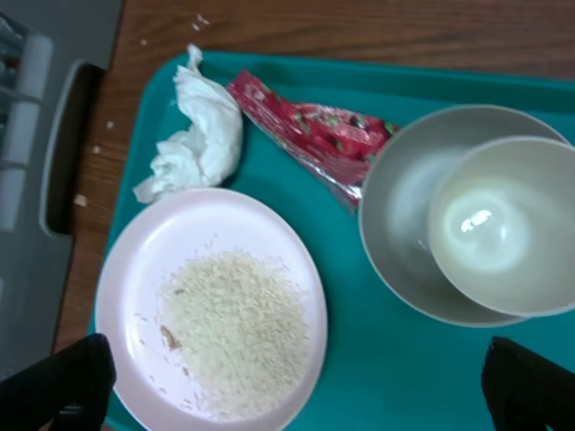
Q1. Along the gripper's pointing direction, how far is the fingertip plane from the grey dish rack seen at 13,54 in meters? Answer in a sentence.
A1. To be level with the grey dish rack seen at 13,54, the gripper must still advance 0.236 m.

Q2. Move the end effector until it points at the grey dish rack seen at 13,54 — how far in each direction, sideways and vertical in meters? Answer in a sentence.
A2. Lining up the fingers on the grey dish rack seen at 13,54 means moving them 0.212 m to the left and 0.060 m up.

